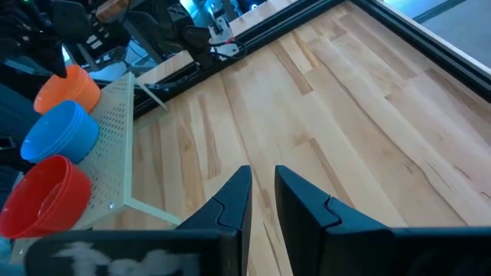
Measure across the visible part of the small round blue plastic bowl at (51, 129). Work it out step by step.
Real size ~ 11.8 cm
Edges: (24, 158), (75, 103)
Size in the image = sqrt((75 - 24)**2 + (158 - 103)**2) = 75 px
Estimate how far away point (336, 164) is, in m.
0.387
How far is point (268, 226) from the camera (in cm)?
37.9
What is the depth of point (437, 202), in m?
0.308
